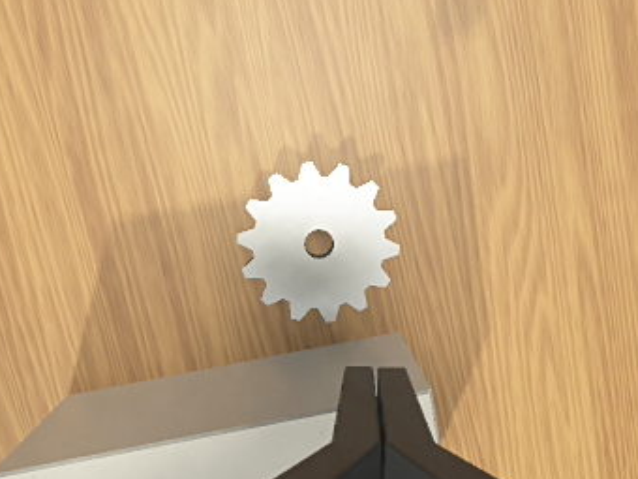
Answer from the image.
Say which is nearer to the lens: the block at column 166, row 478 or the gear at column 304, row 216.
block

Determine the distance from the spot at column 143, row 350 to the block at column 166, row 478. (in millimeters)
57

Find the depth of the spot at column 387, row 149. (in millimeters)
187

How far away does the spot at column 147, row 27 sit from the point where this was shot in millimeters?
179

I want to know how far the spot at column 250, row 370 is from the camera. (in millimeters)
184

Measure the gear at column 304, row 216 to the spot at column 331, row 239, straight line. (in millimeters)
15

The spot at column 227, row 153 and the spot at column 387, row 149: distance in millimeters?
53

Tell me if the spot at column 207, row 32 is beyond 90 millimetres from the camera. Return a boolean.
true

